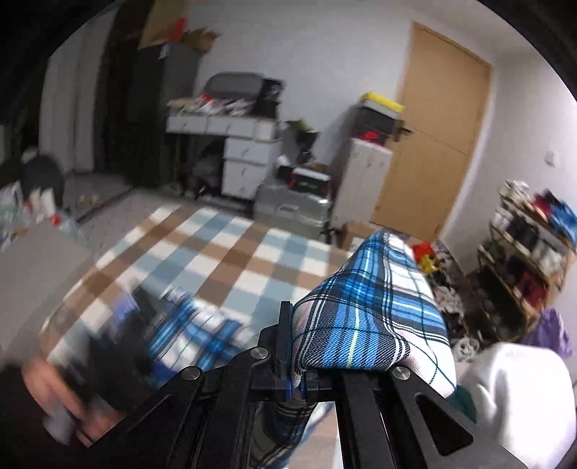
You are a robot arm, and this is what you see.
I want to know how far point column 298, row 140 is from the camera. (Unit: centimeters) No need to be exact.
154 cm

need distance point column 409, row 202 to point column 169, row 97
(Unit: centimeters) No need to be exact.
225 cm

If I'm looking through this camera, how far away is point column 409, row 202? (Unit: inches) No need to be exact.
71 in

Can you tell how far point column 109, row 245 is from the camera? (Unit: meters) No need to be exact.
0.96 m

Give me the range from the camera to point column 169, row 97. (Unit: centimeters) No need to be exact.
126 cm

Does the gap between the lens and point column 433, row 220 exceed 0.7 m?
Yes

